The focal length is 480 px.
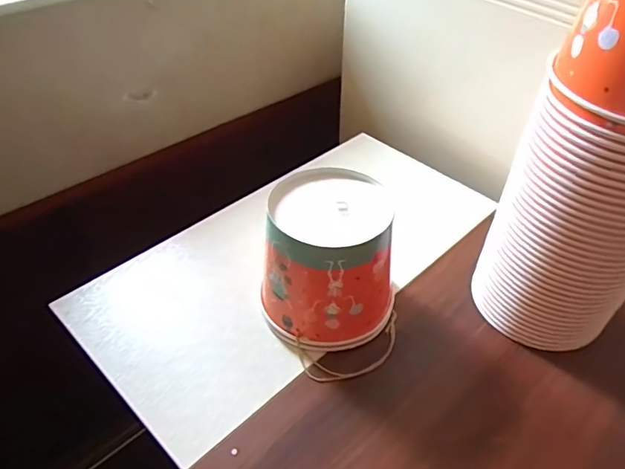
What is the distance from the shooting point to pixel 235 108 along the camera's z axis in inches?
42.45

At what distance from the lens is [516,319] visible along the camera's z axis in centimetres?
52.6

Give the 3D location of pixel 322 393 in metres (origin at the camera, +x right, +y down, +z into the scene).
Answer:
(0.012, 0.172, 0.497)

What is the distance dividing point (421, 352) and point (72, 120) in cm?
61.7

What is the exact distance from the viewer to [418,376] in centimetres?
51.4

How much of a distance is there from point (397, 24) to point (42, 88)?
634mm

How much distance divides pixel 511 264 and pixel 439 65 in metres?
0.624

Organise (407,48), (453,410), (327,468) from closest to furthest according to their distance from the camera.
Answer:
(327,468), (453,410), (407,48)

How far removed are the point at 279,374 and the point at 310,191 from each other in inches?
8.05

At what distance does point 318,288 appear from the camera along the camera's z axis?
483 mm

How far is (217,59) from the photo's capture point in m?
0.981

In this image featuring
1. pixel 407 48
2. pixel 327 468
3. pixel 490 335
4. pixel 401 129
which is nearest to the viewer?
pixel 327 468

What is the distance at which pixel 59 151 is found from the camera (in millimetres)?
772

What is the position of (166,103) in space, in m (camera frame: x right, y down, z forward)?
(-0.274, -0.243, 0.935)

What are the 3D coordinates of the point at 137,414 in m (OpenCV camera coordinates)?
(-0.179, 0.187, 0.485)

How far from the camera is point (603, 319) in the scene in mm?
521

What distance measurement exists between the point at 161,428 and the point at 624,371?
1.653 ft

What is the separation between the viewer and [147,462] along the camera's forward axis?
1198mm

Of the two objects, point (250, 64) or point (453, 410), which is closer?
point (453, 410)

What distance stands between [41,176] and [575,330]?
2.604ft

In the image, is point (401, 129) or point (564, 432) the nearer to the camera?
point (564, 432)

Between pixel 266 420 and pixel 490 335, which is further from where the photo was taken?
pixel 490 335

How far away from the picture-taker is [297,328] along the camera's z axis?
0.529 meters
